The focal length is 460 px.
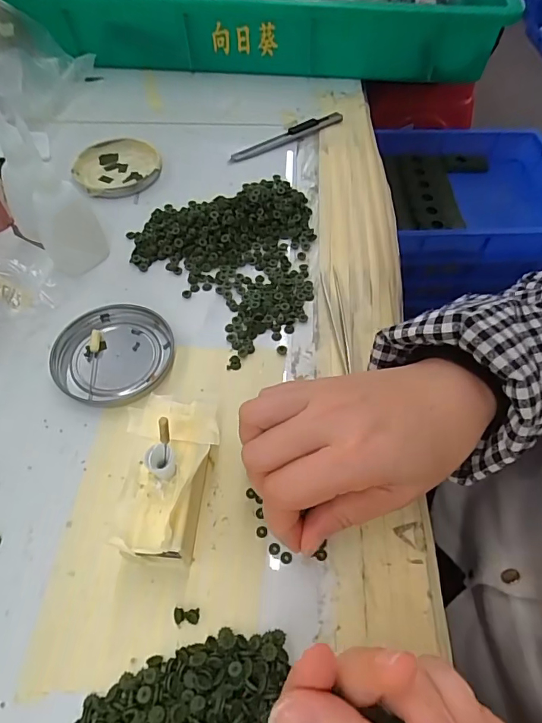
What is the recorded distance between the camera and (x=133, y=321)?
32.9 centimetres

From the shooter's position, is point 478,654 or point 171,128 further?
point 171,128

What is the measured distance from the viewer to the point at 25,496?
0.260m

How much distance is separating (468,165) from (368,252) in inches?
36.55

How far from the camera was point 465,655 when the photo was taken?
0.311 m

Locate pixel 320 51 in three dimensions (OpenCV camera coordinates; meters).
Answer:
(0.054, -0.339, 0.498)

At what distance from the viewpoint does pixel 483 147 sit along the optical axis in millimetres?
1098

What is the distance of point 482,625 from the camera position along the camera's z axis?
304 mm

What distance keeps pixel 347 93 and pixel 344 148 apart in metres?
0.122

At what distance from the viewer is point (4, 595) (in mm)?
232

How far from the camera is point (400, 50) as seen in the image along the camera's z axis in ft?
1.588

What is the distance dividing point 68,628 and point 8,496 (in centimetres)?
8.2

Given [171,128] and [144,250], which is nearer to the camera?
[144,250]

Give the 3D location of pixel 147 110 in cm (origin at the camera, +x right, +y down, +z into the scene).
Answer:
(-13.4, -27.0, 49.2)

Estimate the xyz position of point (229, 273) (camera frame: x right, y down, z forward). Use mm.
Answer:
(-33, -68, 356)

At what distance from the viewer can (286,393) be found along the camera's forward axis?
0.782ft

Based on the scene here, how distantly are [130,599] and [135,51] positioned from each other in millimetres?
577

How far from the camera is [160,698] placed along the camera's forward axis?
0.656 ft

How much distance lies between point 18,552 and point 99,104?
465 mm

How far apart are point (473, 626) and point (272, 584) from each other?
172 mm

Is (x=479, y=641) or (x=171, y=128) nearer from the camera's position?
(x=479, y=641)

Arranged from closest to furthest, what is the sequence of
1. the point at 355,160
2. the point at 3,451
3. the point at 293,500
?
the point at 293,500, the point at 3,451, the point at 355,160

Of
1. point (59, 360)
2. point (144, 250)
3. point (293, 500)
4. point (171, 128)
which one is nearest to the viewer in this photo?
point (293, 500)
